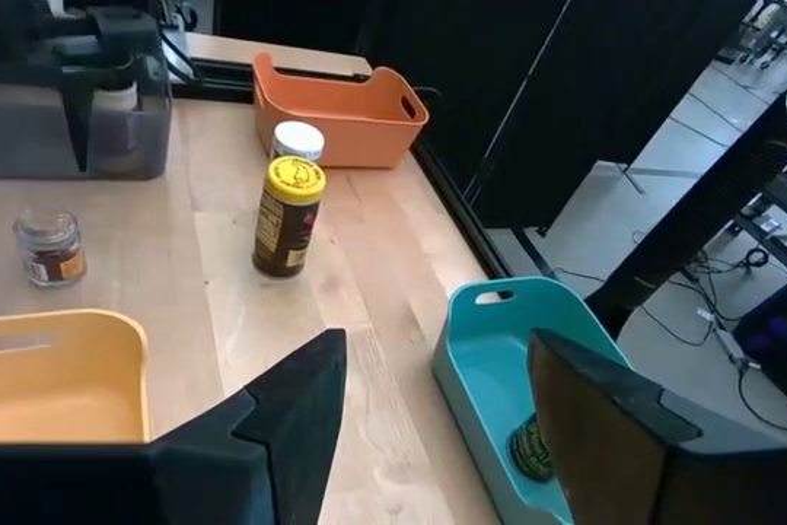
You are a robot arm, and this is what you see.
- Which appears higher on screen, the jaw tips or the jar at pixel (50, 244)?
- The jar at pixel (50, 244)
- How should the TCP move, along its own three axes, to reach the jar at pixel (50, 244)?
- Left by 10.2 inches, down by 1.9 inches, forward by 8.9 inches
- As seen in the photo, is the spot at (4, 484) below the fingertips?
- Yes
